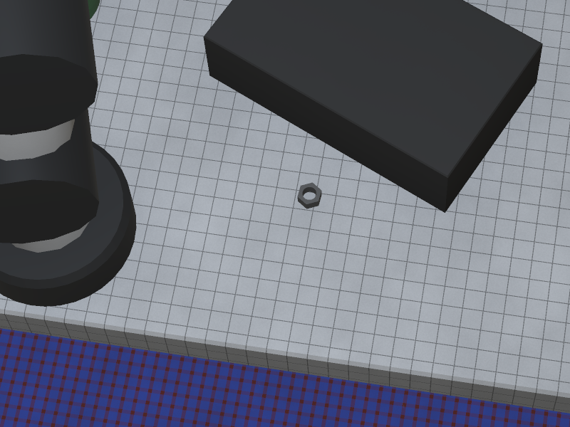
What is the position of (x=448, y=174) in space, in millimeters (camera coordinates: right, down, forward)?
(93, -22, 1076)

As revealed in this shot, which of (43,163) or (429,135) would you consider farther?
(429,135)

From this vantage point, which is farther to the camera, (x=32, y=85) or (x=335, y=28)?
(x=335, y=28)

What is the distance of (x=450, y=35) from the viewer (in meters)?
1.113

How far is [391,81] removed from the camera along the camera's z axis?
3.616 feet

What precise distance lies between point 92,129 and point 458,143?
227mm

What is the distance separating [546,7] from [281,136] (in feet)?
0.609

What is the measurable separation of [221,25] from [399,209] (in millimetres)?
152

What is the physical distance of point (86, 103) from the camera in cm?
90.7

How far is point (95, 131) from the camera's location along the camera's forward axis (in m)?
1.152

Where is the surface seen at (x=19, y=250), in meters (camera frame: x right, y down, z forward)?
(-0.152, 0.021, 1.083)

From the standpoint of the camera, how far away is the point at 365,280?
3.621 ft

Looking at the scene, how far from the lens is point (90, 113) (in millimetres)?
1158

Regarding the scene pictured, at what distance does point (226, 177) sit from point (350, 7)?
12.5 centimetres

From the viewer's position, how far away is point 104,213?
3.577 ft

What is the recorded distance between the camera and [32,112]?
0.907 meters

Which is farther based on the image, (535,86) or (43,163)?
(535,86)
